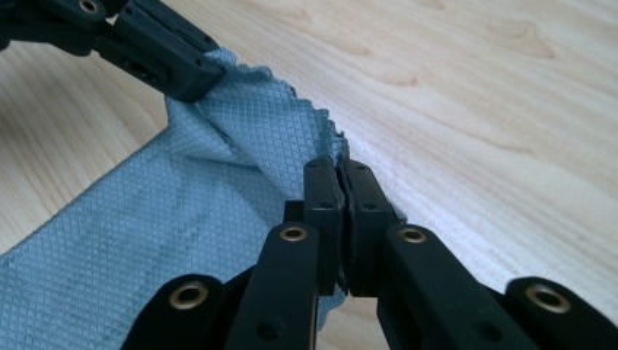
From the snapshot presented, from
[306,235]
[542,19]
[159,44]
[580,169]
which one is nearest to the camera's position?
[306,235]

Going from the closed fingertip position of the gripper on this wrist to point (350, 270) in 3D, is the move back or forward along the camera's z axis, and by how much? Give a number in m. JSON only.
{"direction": "back", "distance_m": 0.032}

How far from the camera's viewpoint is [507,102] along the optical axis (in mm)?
163

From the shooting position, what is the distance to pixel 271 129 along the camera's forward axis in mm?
118

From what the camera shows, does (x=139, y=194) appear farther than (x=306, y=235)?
Yes

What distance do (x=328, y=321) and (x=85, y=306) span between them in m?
0.105

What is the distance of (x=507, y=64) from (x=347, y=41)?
90 mm

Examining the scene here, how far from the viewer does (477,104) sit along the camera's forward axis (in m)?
0.164

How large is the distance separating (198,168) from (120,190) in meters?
0.039

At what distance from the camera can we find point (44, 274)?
5.58 inches

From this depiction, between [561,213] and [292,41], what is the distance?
164mm

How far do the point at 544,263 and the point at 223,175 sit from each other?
14.5 cm

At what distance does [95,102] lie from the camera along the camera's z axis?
18.2 centimetres

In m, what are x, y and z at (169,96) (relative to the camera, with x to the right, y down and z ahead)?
(-0.056, -0.032, 0.128)

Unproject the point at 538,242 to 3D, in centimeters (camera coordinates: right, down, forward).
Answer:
(9.9, 2.9, 13.4)

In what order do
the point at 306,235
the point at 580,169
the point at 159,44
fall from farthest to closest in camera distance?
1. the point at 580,169
2. the point at 159,44
3. the point at 306,235

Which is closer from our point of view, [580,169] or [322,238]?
[322,238]

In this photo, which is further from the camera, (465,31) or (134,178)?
(465,31)

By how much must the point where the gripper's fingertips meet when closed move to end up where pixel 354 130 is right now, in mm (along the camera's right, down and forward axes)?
(15, -31, 50)

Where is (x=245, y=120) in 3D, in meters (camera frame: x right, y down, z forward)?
(-0.024, -0.022, 0.123)

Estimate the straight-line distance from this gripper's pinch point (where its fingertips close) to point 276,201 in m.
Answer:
0.036

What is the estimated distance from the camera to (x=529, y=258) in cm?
13.2

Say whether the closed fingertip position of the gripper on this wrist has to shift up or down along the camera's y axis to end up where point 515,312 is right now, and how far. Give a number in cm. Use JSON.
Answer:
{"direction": "down", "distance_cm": 1.6}

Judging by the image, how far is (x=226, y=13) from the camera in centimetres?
20.4

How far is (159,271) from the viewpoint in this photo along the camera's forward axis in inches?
5.11

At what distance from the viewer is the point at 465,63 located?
0.573 feet
